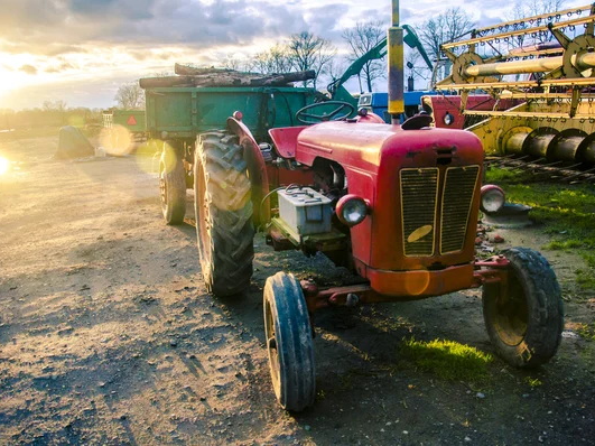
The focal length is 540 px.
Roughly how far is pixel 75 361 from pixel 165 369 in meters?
0.64

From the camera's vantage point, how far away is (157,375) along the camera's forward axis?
339cm

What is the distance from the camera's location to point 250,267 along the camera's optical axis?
4.15 metres

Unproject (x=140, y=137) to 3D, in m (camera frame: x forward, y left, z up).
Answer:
(20.39, 5.95, 3.25)

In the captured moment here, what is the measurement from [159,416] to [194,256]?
119 inches

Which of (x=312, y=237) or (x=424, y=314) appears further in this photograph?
(x=424, y=314)

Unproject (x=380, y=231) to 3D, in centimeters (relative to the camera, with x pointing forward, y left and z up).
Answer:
(291, -45, -5)

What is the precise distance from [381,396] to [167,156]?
4946 mm

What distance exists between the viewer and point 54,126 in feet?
114

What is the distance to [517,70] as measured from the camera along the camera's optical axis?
24.9 feet

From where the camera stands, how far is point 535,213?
7.07m

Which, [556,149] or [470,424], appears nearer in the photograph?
[470,424]

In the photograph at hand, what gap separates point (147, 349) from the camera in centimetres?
374

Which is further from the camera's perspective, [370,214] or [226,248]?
[226,248]

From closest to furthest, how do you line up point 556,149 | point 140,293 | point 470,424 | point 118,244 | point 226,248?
point 470,424 < point 226,248 < point 140,293 < point 118,244 < point 556,149

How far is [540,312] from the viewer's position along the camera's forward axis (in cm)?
302

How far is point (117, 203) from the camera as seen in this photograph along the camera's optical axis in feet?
30.1

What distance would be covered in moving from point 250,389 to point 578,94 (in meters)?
6.02

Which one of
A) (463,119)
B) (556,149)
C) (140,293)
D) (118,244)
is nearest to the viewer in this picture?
(140,293)

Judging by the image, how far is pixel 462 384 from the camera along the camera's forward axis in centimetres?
312

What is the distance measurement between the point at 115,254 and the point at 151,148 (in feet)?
48.8

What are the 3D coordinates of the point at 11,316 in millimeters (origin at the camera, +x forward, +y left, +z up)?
(4378, 2330, -763)

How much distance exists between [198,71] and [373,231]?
21.9ft
